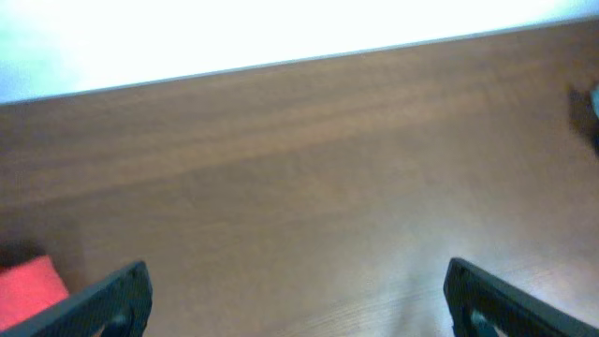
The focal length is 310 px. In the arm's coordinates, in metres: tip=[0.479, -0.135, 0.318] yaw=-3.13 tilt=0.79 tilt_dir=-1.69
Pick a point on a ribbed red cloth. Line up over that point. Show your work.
Ribbed red cloth: at (32, 285)
Where the gripper would land: (265, 272)
Gap right in the picture ≈ -0.251 m
Gap up in the picture ≈ -0.018 m
Picture right, in the arm's axes = (cos(yaw), sin(yaw)) = (cos(-3.13), sin(-3.13)) = (-1.000, -0.012)
Picture up, in the arm's axes = (-sin(yaw), cos(yaw)) = (0.012, -1.000)
Move = gap right · picture right + gap up · picture up = -0.251 · (-1.000, -0.012) + (-0.018) · (0.012, -1.000) = (0.251, 0.021) m
New position = tip + move = (0.479, -0.135) + (0.251, 0.021) = (0.730, -0.114) m
Distance to move = √(0.251² + 0.021²) = 0.252 m
Lined up before the move (within 0.02 m)? 0.252 ≥ 0.02, so no
